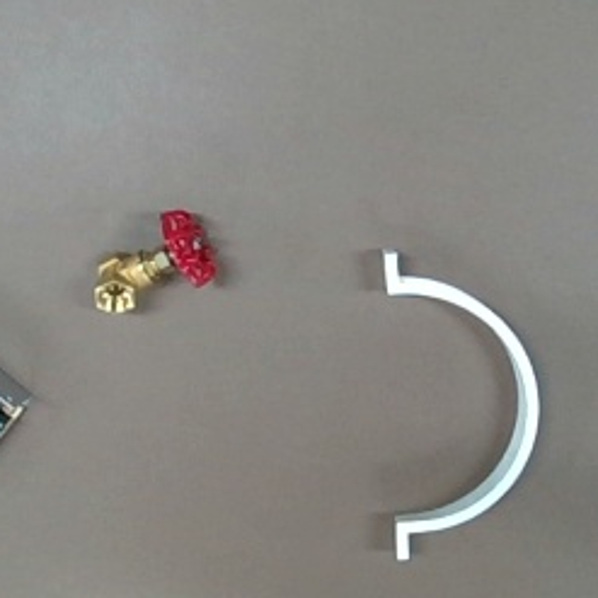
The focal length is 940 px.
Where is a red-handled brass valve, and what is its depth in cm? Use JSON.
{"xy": [127, 272], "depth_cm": 58.6}
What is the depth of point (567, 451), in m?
0.608
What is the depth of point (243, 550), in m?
0.635
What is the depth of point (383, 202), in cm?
59.5
